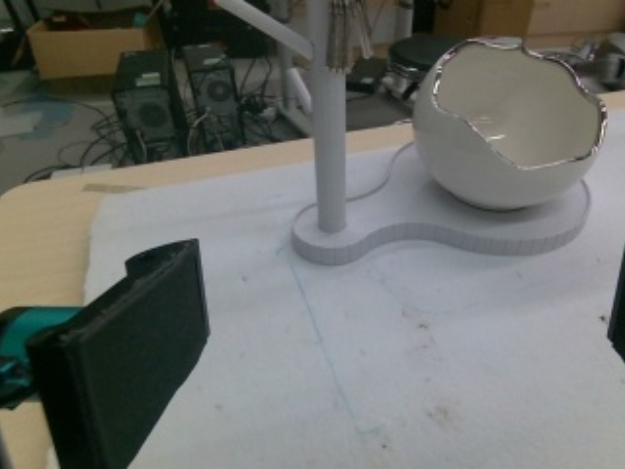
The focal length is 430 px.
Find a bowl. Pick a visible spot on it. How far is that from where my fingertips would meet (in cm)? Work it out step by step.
Where the fingertips would meet: at (401, 262), depth ≈ 11.4 cm
Bowl: at (510, 120), depth ≈ 35.7 cm
Forward = object depth - fingertip depth = 35.7 - 11.4 = 24.3 cm
Right of the fingertips ≈ 11.3 cm
Down from the fingertips ≈ -10.4 cm
Distance = √(forward² + right² + down²) = √(24.3² + 11.3² + (-10.4)²) = 28.7 cm
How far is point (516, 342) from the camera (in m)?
0.249
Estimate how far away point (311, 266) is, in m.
0.293
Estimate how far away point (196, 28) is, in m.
2.413
